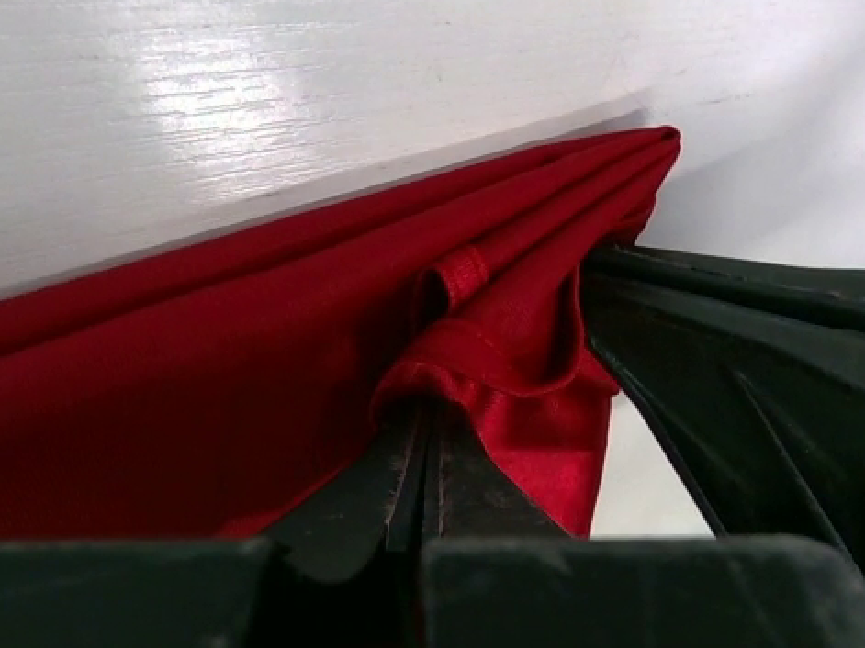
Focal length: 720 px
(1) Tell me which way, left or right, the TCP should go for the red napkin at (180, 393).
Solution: Left.
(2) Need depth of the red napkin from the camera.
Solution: Approximately 102 millimetres.
